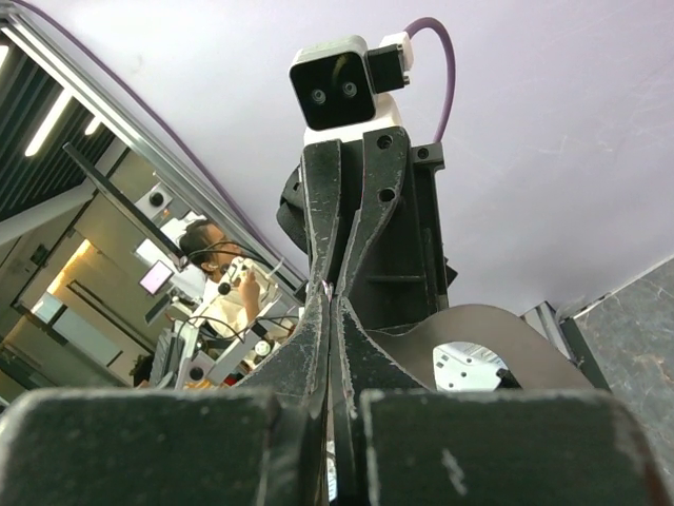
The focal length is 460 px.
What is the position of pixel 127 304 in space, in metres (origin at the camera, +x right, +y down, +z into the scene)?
(-2.339, 0.573, 5.057)

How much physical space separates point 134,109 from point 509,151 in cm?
58.0

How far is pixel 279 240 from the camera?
0.78m

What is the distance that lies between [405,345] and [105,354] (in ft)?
18.88

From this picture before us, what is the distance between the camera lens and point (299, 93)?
252 millimetres

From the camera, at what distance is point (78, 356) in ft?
16.98

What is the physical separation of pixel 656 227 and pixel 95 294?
17.852ft

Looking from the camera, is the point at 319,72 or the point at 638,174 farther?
the point at 638,174

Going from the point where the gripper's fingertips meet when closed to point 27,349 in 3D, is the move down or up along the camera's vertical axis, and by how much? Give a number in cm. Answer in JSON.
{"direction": "down", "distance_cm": 106.0}

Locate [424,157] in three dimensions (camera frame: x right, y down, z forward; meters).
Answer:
(0.047, -0.050, 0.240)

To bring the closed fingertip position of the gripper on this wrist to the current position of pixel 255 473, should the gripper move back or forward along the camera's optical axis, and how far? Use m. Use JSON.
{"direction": "back", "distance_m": 0.116}

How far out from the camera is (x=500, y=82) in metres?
0.62

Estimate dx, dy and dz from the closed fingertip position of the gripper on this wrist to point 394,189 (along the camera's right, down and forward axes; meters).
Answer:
(0.029, -0.047, 0.060)

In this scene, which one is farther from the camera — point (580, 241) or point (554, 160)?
point (580, 241)

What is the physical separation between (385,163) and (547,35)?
51.1 centimetres

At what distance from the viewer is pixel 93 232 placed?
15.798 ft

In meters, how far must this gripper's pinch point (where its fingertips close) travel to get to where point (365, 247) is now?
0.04

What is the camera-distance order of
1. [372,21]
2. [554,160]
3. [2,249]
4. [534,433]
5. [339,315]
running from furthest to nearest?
[2,249], [554,160], [372,21], [339,315], [534,433]

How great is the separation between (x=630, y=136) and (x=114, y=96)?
2.517 feet

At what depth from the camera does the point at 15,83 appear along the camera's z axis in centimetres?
331.6

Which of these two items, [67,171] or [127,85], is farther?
[67,171]

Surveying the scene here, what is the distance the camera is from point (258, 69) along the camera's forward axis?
657mm

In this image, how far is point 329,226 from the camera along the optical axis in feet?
0.67

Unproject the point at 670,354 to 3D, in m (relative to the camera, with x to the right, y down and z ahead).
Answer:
(0.388, 0.119, 0.524)

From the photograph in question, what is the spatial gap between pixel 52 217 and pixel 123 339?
1.55 metres

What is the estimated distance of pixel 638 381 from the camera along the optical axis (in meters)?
0.53

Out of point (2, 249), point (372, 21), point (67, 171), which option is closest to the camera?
point (372, 21)
